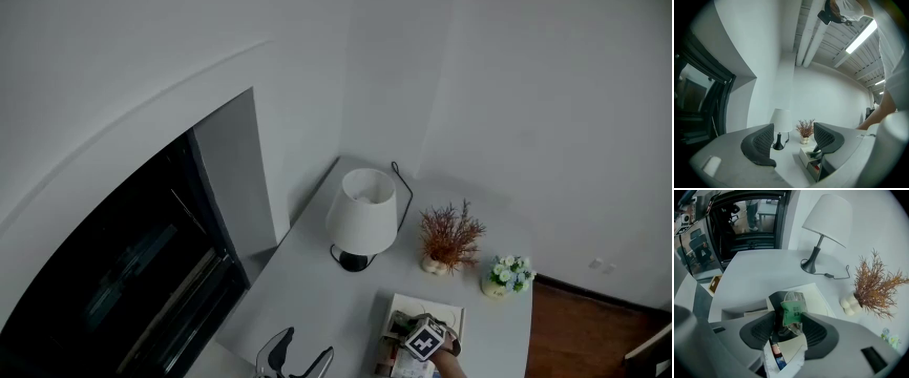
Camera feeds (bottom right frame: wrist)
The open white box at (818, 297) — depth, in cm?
14.6

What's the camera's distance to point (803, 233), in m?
0.406

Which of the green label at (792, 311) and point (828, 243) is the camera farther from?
point (828, 243)

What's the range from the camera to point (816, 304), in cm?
13.5

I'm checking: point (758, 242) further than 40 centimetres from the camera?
yep

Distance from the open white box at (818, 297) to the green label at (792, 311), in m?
0.083

